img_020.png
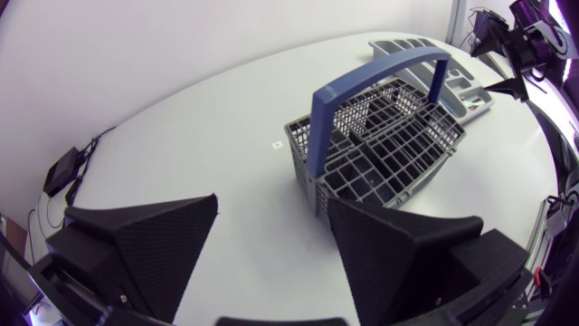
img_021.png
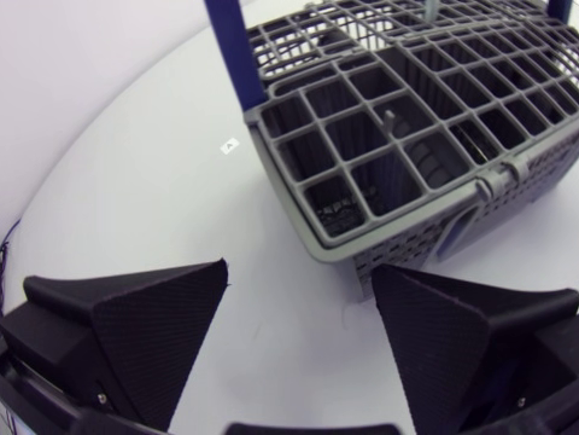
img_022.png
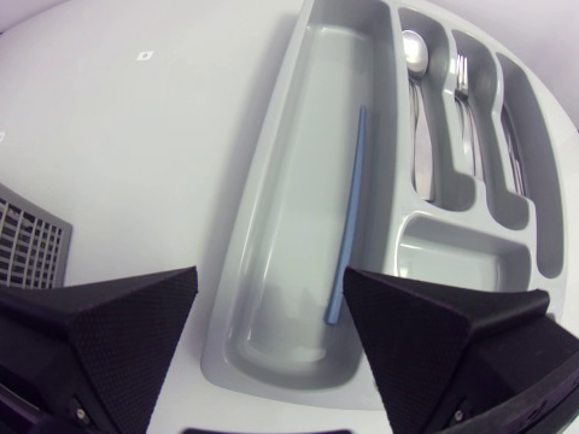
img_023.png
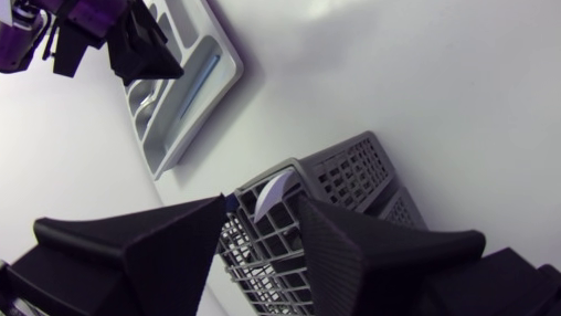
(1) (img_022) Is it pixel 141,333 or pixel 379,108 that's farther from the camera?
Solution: pixel 379,108
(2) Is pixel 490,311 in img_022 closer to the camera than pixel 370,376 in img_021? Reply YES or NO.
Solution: YES.
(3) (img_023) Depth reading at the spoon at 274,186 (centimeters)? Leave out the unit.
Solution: 13.4
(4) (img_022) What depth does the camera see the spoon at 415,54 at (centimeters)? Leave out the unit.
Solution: 23.0
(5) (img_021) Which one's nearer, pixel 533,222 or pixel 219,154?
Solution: pixel 533,222
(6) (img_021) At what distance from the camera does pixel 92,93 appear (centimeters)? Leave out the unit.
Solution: 40.5
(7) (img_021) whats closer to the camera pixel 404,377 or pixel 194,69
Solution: pixel 404,377
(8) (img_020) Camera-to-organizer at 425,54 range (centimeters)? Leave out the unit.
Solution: 14.7
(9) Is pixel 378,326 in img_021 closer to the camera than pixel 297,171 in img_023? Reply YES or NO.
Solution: NO.
